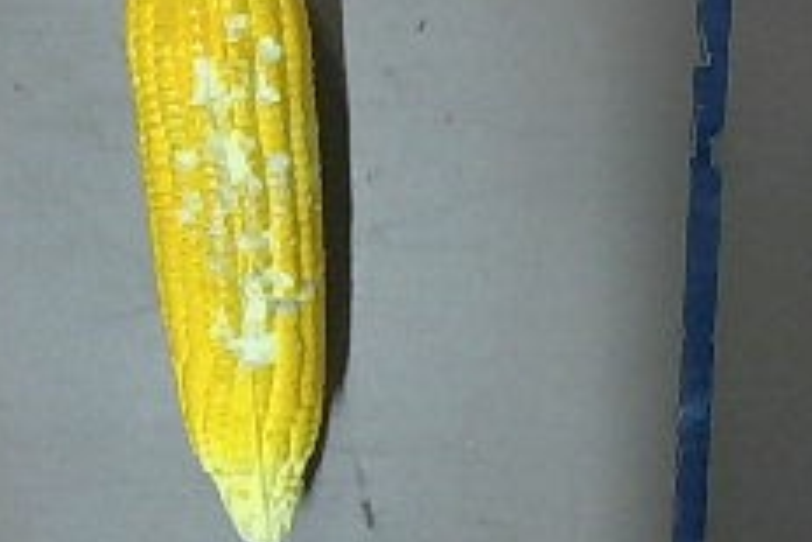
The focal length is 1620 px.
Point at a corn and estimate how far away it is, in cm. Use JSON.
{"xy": [218, 19], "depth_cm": 43.8}
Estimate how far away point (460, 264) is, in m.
0.50
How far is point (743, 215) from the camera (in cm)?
49.3
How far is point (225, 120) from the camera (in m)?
0.44
